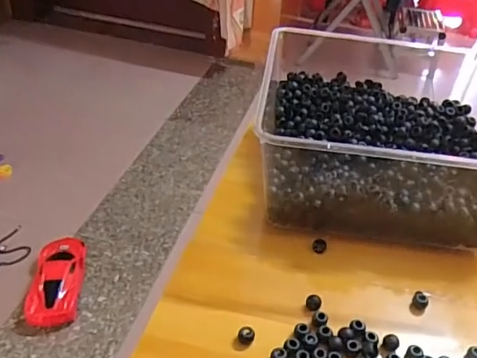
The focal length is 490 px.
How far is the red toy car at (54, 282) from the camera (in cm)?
107.1
